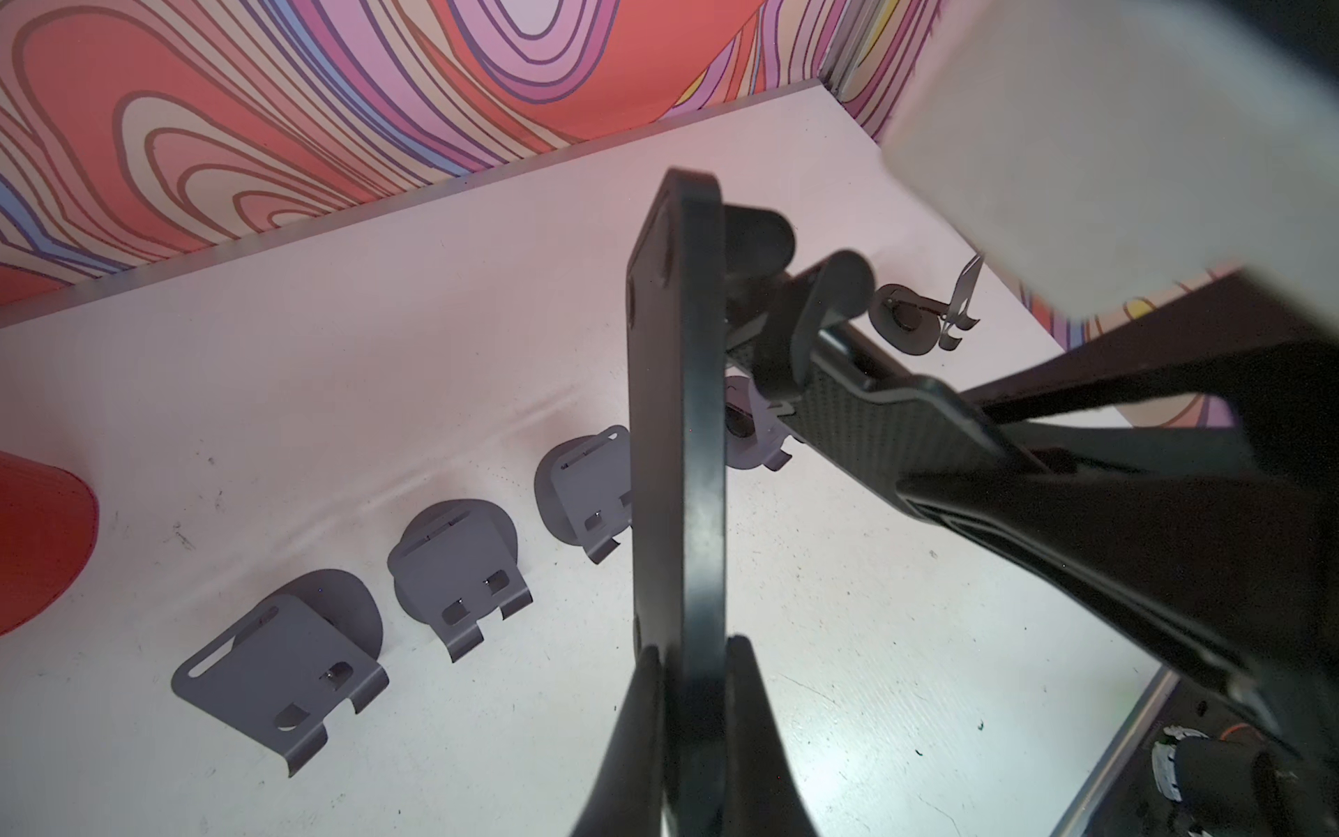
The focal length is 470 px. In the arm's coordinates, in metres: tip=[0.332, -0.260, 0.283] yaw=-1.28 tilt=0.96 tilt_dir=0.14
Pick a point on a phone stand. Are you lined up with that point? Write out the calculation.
Phone stand: at (678, 434)
Spot straight below the gripper: (672, 675)
Error right in the image: about -0.007 m
Error up in the image: about 0.033 m
Image right, in the arm's axes = (cos(yaw), sin(yaw)) = (cos(-1.28), sin(-1.28)) = (0.287, -0.958)
Image up, in the arm's axes = (-sin(yaw), cos(yaw)) = (0.958, 0.287)
Move = error right * image right + error up * image up = -0.007 * (0.287, -0.958) + 0.033 * (0.958, 0.287) = (0.030, 0.016) m
Target = tip + move = (0.332, -0.260) + (0.030, 0.016) = (0.362, -0.244) m
Distance to move = sqrt(0.030^2 + 0.016^2) = 0.034 m
Lined up (within 0.02 m)? 0.034 >= 0.02, so no
